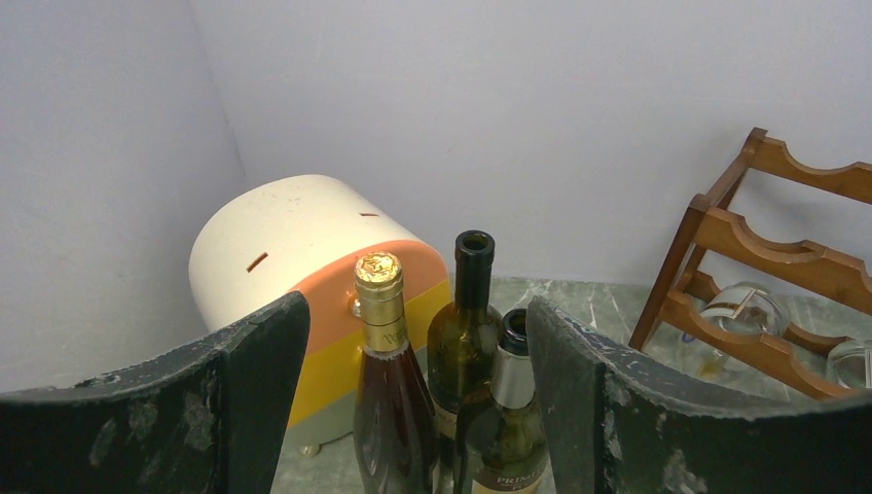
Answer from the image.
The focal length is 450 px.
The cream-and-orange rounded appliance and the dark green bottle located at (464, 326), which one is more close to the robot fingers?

The dark green bottle

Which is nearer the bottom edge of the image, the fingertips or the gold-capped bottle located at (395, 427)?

The gold-capped bottle located at (395, 427)

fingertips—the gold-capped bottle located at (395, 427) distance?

218 mm

